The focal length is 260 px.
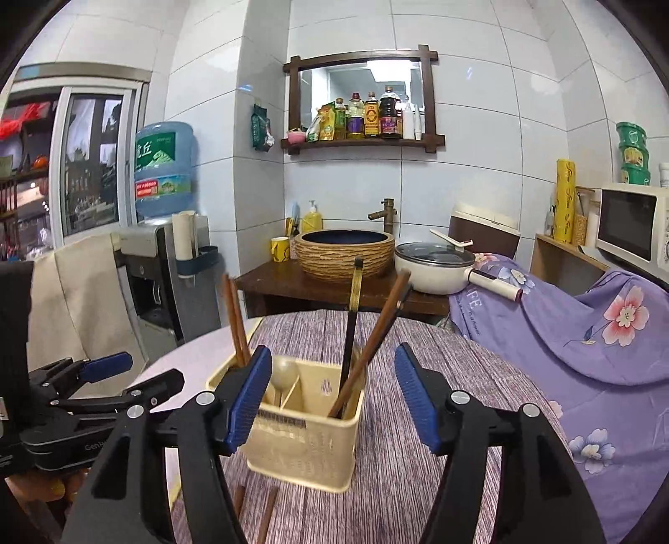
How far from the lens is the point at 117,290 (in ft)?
2.742

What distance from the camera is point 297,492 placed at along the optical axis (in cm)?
22.7

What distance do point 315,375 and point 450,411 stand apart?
0.187 meters

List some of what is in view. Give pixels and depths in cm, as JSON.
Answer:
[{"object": "white pan", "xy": [435, 268], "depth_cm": 72.1}, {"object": "round desk", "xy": [418, 481], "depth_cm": 23.2}, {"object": "cream utensil holder", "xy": [305, 435], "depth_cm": 19.0}, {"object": "dark chopstick", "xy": [351, 326], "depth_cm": 20.4}, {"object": "woven basin", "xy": [345, 253], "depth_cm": 81.9}, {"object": "pale spoon", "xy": [284, 372], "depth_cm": 24.6}]

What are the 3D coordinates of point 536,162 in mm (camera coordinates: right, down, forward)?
(951, -562, 828)

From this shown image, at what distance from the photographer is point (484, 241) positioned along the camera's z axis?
2.713 feet

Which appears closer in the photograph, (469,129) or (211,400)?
(211,400)

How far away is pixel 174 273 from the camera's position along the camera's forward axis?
0.833 meters

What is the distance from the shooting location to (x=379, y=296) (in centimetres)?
79.4

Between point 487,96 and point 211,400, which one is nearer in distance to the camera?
point 211,400

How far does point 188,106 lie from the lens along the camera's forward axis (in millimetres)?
825

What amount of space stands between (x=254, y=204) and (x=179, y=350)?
0.737 m

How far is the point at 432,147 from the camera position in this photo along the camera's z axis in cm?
94.4

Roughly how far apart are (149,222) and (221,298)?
477 millimetres

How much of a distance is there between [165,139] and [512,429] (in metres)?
1.102

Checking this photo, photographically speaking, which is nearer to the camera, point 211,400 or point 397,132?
point 211,400

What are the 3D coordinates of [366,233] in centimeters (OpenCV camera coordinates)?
(13.9, -21.0, 109.8)

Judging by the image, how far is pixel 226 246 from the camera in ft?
3.240
